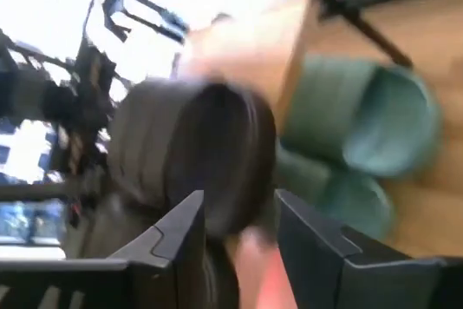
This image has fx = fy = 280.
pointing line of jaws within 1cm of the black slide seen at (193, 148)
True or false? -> false
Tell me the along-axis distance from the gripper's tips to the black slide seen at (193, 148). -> The forward distance from the fingertips along the tool axis to the black slide seen at (193, 148) is 0.091m.
